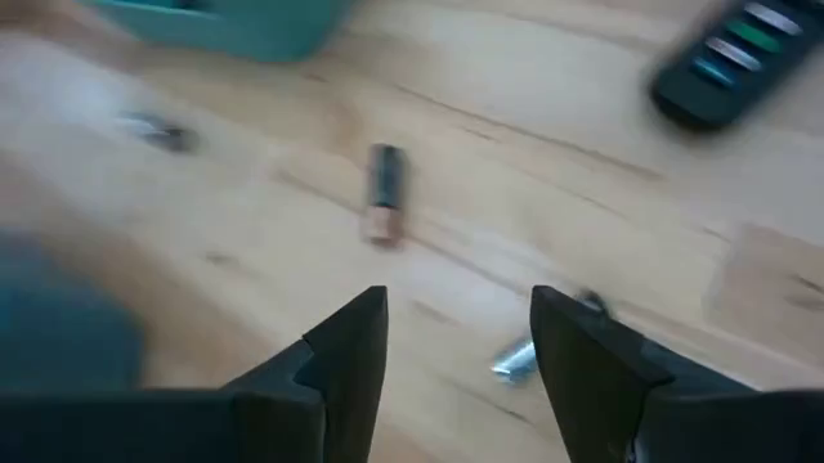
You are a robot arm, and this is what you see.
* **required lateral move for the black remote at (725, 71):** right
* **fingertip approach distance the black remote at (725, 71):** 8.2 centimetres
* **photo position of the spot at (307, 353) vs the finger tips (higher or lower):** lower
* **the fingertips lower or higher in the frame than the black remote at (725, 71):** lower
